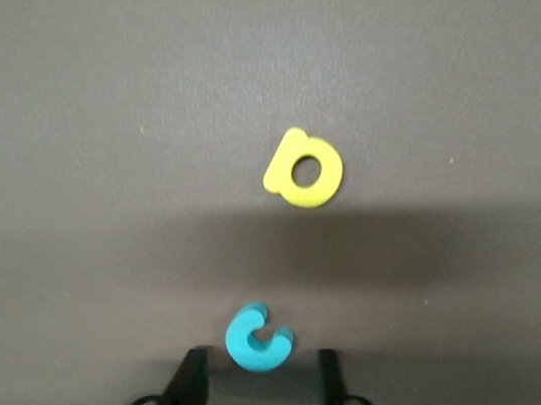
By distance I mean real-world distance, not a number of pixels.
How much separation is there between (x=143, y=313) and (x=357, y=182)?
0.10 m

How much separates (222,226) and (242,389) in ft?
0.22

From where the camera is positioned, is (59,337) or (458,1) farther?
(59,337)

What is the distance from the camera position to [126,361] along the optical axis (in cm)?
16.0

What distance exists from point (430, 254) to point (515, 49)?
0.08 meters

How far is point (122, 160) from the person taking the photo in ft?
0.50

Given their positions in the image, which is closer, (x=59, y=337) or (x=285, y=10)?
(x=285, y=10)

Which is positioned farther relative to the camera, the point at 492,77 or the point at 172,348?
the point at 172,348

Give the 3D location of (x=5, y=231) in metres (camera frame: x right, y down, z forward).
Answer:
(-0.107, 0.012, 0.162)

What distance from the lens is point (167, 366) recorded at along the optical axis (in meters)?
0.16

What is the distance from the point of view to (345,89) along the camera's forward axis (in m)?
0.14

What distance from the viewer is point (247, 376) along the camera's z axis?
0.15 meters

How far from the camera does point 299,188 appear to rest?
5.52 inches

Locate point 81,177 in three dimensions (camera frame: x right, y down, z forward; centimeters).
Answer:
(-7.4, -1.0, 15.6)

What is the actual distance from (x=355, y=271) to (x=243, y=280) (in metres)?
0.04

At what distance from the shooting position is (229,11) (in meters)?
0.14

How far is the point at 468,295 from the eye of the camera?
14.2 centimetres

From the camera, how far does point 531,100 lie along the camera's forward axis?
0.439 feet

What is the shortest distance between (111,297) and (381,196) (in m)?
0.11

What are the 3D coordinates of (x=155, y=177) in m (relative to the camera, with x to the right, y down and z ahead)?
(-0.044, -0.009, 0.152)

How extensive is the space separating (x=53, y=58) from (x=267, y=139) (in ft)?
0.29
